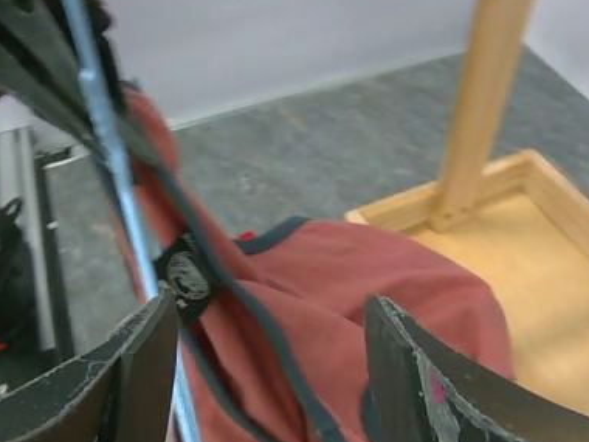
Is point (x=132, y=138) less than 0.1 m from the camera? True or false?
false
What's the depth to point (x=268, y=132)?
around 0.796 m
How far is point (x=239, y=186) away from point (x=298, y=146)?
around 0.100 m
